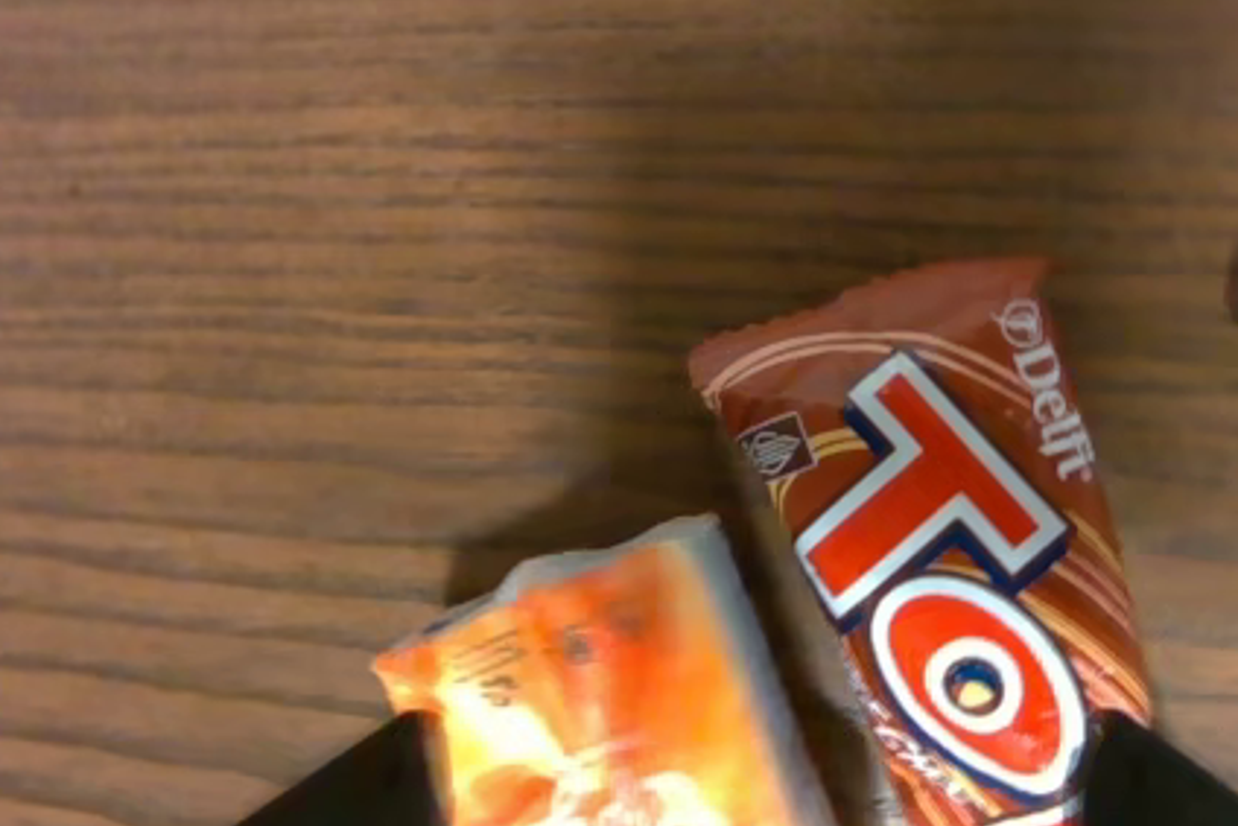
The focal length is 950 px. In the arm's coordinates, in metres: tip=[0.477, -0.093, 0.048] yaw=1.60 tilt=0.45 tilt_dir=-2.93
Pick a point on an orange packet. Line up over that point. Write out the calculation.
Orange packet: at (629, 792)
Going straight down, the gripper lands at: (767, 685)
Offset right in the picture ~ -0.017 m
Offset up in the picture ~ -0.014 m
Picture right, in the arm's axes = (cos(yaw), sin(yaw)) = (cos(1.60), sin(1.60)) = (-0.029, 1.000)
Picture up, in the arm's axes = (-sin(yaw), cos(yaw)) = (-1.000, -0.029)
Move = offset right * picture right + offset up * picture up = -0.017 * (-0.029, 1.000) + (-0.014) * (-1.000, -0.029) = (0.014, -0.017) m
New position = tip + move = (0.477, -0.093) + (0.014, -0.017) = (0.491, -0.110) m
Distance to move = sqrt(0.014**2 + (-0.017)**2) = 0.022 m
Already lined up (within 0.02 m)? 0.022 >= 0.02, so no
